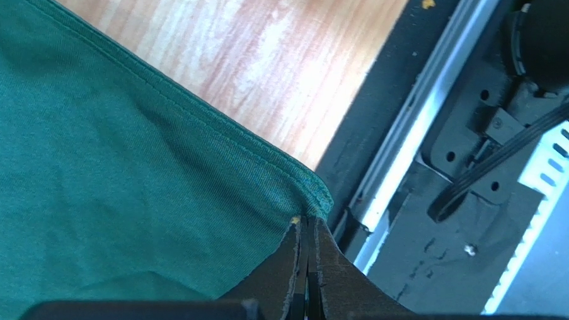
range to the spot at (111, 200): 188 millimetres.
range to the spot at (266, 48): 200 millimetres.
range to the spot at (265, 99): 204 millimetres.
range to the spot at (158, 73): 179 millimetres.
